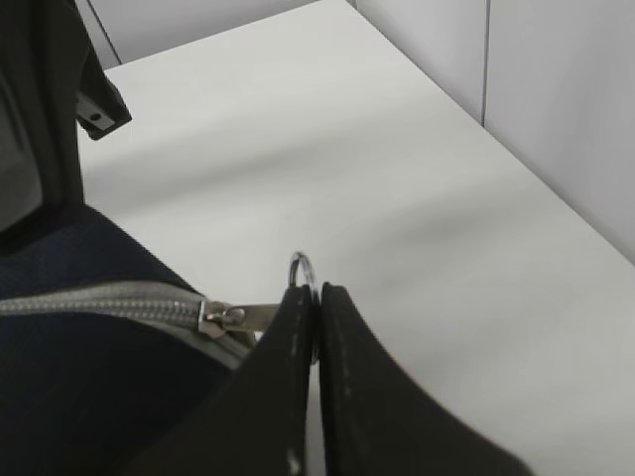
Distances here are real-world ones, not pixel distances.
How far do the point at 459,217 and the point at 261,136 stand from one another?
22.9 cm

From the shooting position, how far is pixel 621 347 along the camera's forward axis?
0.261 meters

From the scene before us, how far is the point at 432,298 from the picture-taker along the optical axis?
0.308 meters

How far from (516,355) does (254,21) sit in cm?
67.3

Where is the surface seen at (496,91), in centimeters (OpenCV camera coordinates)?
(14.2, -10.3, 39.3)

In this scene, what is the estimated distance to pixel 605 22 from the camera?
0.261 meters

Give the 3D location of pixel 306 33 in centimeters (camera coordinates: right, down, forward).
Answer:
(-1.9, -25.3, 66.2)

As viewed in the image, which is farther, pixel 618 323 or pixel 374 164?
pixel 374 164

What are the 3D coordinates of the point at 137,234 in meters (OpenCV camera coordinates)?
(-0.157, 0.013, 0.420)

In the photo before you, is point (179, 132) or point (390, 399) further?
point (179, 132)

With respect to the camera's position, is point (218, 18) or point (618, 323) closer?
point (618, 323)

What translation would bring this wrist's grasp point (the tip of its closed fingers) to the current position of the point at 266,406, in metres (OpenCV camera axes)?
(-0.007, 0.002, -0.050)

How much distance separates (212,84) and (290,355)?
569 millimetres

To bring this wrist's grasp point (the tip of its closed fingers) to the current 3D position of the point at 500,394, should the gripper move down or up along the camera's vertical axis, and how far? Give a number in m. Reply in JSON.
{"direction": "down", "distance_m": 0.065}

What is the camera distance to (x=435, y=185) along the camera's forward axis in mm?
385

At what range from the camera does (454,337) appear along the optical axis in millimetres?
285

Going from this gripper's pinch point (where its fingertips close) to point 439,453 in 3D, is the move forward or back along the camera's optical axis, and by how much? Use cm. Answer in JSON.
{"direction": "back", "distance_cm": 6.2}

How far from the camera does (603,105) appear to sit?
0.283 metres

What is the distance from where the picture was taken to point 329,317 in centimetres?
10.0

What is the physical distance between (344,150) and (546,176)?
0.556 ft

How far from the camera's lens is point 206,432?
2.54 inches

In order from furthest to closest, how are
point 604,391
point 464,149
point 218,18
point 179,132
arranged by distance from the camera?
point 218,18
point 179,132
point 464,149
point 604,391

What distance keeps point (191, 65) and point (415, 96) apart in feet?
1.090

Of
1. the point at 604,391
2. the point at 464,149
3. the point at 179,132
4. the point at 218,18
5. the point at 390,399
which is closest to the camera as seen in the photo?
the point at 390,399

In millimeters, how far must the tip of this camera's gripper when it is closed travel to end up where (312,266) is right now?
229

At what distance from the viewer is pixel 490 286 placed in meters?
0.306

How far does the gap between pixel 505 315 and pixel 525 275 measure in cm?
3.4
